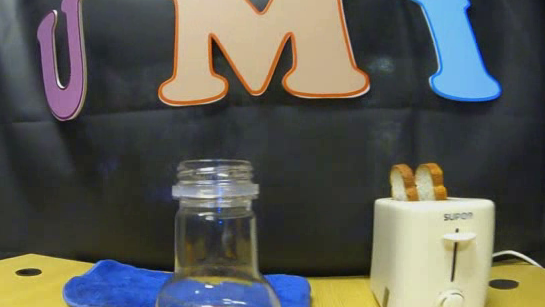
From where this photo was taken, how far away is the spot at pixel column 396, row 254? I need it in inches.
13.8 in

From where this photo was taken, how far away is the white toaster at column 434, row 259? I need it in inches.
12.4 in

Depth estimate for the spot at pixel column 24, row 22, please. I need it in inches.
25.4 in

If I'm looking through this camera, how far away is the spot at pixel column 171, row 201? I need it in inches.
22.9 in

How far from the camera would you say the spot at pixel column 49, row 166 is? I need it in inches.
24.0 in

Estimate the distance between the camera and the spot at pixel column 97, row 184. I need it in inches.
23.4 in

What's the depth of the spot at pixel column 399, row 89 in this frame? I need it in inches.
22.1 in

